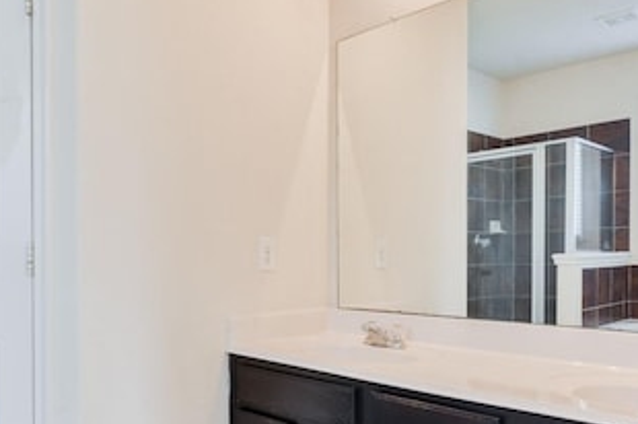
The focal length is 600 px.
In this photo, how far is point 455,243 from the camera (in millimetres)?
2167

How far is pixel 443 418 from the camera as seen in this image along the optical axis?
151 cm

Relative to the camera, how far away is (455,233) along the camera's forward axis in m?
2.17

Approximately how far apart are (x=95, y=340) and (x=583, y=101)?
1580 millimetres

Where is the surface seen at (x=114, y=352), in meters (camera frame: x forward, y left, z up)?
(1.69, 0.62, -0.42)

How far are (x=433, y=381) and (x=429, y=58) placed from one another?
1209 millimetres

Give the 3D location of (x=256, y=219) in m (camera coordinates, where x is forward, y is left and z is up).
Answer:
(2.17, 0.24, -0.03)

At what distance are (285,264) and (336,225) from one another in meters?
0.30

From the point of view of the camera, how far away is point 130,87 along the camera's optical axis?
71.2 inches

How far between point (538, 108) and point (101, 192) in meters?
1.35

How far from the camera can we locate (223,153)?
6.81 ft

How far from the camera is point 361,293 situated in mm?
2347

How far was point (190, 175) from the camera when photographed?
6.43 ft

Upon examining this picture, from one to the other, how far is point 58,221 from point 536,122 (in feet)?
4.83

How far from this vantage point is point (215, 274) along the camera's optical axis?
201 cm

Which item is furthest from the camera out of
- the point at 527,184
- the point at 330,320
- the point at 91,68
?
the point at 330,320

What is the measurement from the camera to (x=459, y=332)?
2091mm

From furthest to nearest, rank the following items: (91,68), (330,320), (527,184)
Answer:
(330,320) > (527,184) > (91,68)

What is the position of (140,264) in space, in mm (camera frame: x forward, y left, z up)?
(1789, 556, -163)

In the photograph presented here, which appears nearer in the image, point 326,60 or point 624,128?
point 624,128

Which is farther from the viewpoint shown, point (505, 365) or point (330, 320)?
point (330, 320)

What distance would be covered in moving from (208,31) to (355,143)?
0.72m
